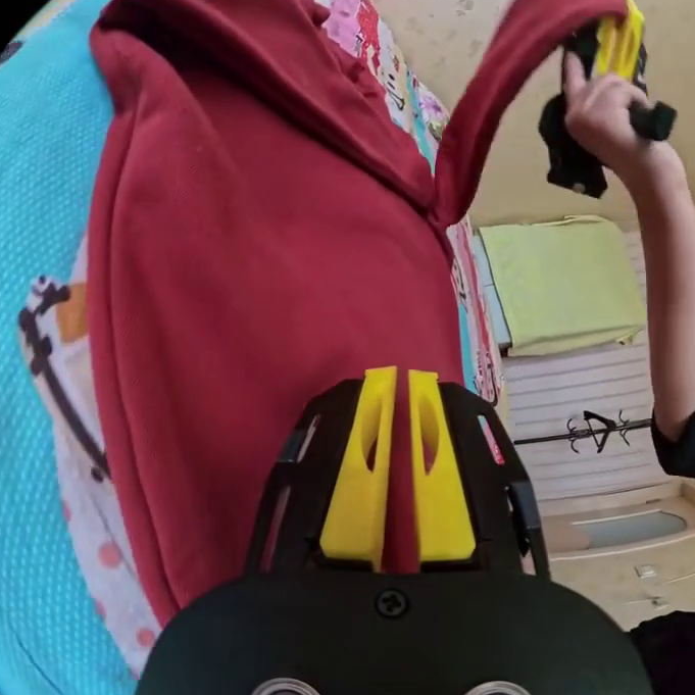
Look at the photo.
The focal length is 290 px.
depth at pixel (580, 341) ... 1.67 m
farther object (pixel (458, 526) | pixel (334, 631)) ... pixel (458, 526)
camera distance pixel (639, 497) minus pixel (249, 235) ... 1.29 m
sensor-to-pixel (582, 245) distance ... 1.64 m
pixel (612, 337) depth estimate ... 1.55 m
